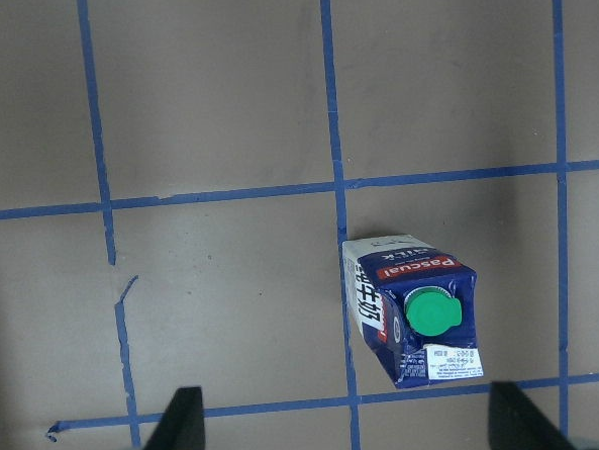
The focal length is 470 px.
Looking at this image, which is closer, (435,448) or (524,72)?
(524,72)

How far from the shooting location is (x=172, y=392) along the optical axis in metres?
0.525

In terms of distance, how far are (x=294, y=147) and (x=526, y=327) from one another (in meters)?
0.326

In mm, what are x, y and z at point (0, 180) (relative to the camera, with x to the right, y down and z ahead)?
(-313, -47, 495)

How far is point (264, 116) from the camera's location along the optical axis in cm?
48.6

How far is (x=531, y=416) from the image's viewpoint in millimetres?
120

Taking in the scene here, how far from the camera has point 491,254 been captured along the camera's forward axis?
505 millimetres

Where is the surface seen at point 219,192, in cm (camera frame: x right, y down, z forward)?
(-8.4, -3.4, 49.6)

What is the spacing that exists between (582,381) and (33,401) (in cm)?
61.9

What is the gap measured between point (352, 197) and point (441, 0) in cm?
22.1

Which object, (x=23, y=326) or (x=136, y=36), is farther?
(x=23, y=326)

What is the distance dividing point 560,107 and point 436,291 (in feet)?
1.000

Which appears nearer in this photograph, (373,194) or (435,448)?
(373,194)

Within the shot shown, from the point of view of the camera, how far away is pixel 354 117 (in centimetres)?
48.6

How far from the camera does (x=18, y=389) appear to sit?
20.66 inches

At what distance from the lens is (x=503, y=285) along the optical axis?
51.0cm

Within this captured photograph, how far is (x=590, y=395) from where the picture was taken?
1.729 feet

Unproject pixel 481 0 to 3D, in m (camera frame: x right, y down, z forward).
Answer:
(0.186, -0.230, 0.471)

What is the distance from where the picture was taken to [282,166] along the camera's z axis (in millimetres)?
493

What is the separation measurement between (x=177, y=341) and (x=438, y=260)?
1.029 ft

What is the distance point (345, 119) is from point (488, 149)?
0.509ft
